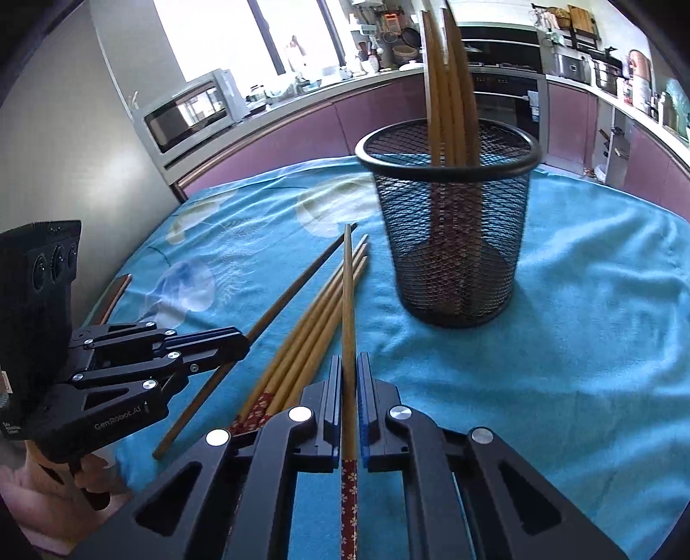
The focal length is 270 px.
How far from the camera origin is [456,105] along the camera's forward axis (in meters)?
0.108

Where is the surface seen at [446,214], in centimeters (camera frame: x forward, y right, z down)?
(9.6, 3.9, -3.3)

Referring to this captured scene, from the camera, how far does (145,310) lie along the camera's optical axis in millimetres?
259

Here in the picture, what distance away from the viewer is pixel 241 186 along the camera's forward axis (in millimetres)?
412

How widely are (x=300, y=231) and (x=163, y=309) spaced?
17.8 cm

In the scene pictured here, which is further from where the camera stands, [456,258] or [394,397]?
[456,258]

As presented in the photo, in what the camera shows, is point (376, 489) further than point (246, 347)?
No

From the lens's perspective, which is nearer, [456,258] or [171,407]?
[456,258]

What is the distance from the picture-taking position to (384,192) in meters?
0.111

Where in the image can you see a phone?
[117, 293]

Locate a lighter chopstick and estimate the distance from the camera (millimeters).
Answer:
[348,293], 160 millimeters

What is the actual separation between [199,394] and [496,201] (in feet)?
0.629

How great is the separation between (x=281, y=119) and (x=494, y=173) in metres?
0.941

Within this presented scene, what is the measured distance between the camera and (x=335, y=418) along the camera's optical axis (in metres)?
0.080

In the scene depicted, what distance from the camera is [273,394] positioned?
0.145 m

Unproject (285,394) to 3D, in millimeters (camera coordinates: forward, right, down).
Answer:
(143, -35, 55)

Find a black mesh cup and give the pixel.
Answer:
[449,241]

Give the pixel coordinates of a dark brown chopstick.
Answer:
(301,280)

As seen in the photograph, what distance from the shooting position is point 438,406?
118 millimetres

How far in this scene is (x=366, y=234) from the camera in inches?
8.68

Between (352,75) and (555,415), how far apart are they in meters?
2.362
